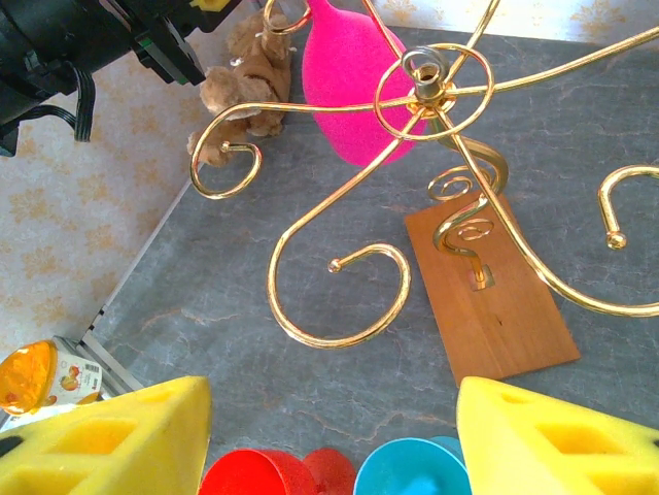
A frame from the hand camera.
[INFO] the blue cup vertical alignment error from the tool axis, hand camera: down 23.2 cm
[INFO] the blue cup L/R of the fingertips: right
[INFO] the blue cup depth: 32.5 cm
